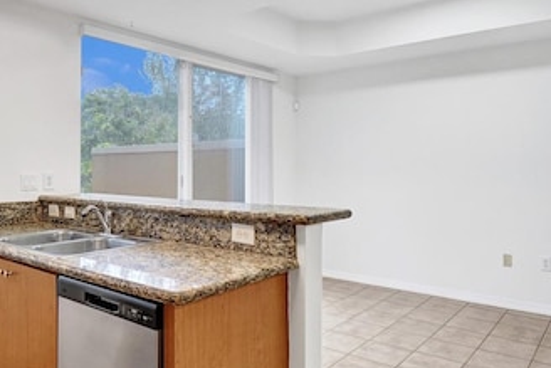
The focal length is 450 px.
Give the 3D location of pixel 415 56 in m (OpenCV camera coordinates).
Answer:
(1.40, -1.30, 4.56)

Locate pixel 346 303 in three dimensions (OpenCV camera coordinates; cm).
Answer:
(66, 110, 435)

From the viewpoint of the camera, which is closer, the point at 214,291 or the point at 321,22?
the point at 214,291

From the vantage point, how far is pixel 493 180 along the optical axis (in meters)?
4.30

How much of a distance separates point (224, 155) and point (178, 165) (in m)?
0.66

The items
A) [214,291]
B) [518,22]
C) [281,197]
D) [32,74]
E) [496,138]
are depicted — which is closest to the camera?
[214,291]

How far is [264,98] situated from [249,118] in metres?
0.32

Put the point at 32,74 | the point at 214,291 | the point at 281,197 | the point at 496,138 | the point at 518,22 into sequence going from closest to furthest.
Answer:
1. the point at 214,291
2. the point at 32,74
3. the point at 518,22
4. the point at 496,138
5. the point at 281,197

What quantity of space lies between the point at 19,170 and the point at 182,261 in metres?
1.83

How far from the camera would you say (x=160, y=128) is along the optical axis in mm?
4174

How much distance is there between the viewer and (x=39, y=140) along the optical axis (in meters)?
3.06

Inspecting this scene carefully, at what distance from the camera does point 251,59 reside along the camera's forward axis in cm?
471

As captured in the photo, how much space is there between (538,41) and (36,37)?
410cm

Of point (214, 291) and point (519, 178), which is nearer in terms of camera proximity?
point (214, 291)

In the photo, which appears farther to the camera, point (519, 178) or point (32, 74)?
point (519, 178)

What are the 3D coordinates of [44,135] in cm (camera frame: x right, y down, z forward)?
(-163, -35, 309)

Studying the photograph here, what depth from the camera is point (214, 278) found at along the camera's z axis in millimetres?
1547

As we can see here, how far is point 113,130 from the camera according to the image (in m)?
3.74

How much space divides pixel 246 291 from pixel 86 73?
2.62 metres

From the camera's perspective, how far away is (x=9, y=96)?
2.87m

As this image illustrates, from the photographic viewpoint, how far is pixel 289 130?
556cm

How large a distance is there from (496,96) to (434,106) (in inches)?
22.1

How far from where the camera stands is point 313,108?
17.9 ft
